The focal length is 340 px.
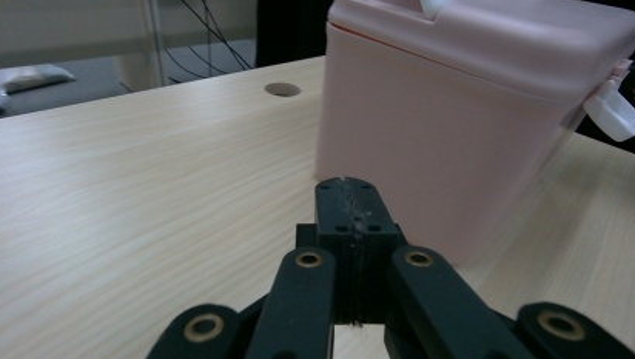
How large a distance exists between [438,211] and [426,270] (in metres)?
0.157

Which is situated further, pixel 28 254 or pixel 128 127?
pixel 128 127

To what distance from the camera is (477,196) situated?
196mm

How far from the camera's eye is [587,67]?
148mm

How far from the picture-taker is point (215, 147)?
327mm

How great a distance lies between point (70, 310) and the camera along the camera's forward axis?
7.03 inches

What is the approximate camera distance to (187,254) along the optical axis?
218 millimetres

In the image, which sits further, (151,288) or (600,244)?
(600,244)

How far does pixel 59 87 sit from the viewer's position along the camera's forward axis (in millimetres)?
1814

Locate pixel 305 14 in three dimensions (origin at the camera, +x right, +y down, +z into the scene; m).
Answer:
(-0.045, -0.645, 1.309)

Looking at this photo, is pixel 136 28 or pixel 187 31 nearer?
pixel 136 28

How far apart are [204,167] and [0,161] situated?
6.39 inches

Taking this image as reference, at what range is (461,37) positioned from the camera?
0.166 m

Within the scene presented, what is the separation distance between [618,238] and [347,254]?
32.5cm

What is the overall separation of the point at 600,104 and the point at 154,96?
0.421 meters

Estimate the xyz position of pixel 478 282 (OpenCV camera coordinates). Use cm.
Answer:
(11.1, 7.1, 22.8)

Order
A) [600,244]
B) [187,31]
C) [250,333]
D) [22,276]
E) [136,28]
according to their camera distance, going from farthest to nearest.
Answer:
[187,31]
[136,28]
[600,244]
[22,276]
[250,333]

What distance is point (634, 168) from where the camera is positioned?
395 millimetres

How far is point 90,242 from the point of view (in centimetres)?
21.6

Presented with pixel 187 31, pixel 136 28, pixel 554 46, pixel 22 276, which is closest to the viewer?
pixel 554 46

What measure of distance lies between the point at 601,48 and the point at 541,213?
0.635ft

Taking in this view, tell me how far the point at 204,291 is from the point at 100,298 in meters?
0.056

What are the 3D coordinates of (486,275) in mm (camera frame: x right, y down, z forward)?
(119, 68, 235)
